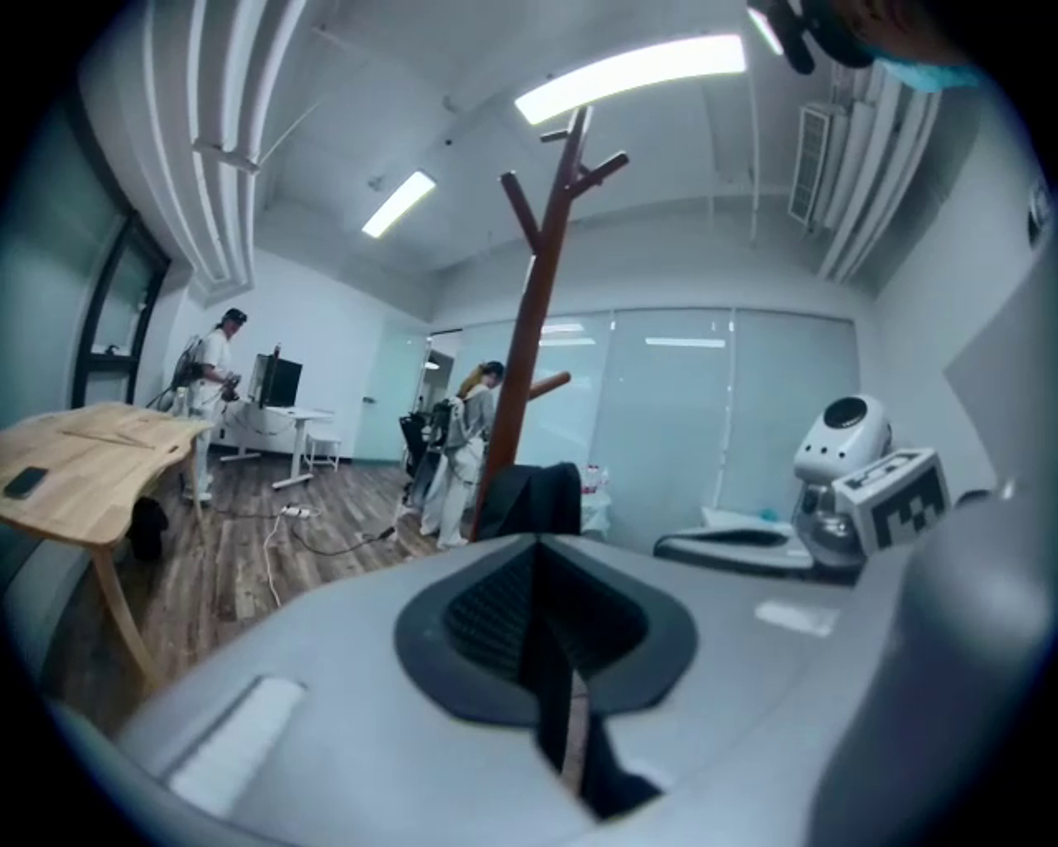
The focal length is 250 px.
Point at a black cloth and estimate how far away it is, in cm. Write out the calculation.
Position in the image: (534, 497)
Edge pixels: (483, 503), (580, 498)
Apparent span = sqrt((580 - 483)**2 + (503 - 498)**2) = 97 px
Real span ~ 8.4 cm
Depth = focal length * real span / apparent span = 250 * 8.4 / 97 = 21.6 cm
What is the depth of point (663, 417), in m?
1.996
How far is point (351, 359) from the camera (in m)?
3.143
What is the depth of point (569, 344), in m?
2.594
